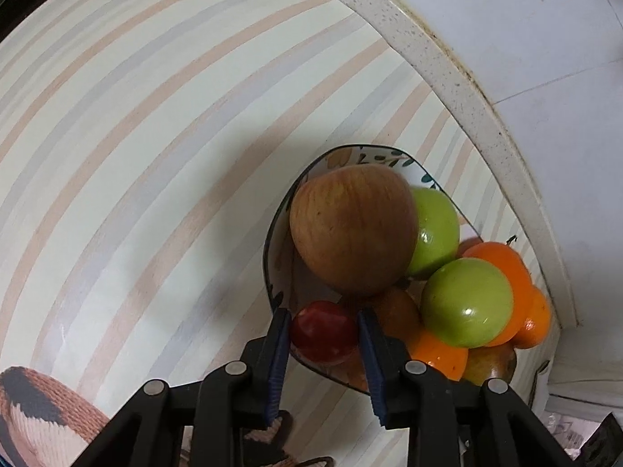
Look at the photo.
Tell me whether the large brownish apple needs to go down or up in the image to reach the small red tomato at pixel [324, 332].
(a) down
(b) up
a
Is the width of the large brownish apple under 73 millimeters?
(a) Yes
(b) No
a
